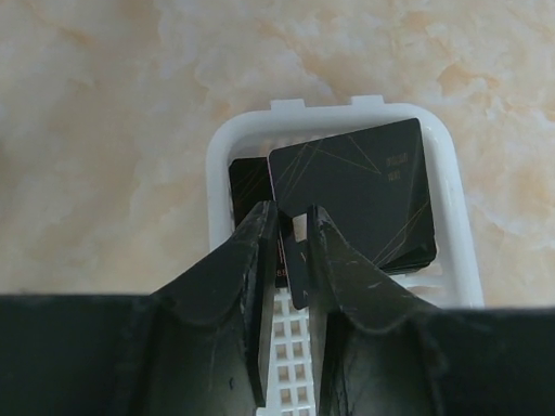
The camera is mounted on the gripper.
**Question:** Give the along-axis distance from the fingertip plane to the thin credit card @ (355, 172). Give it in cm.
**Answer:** 3.6 cm.

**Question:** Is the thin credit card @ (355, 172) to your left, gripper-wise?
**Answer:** No.

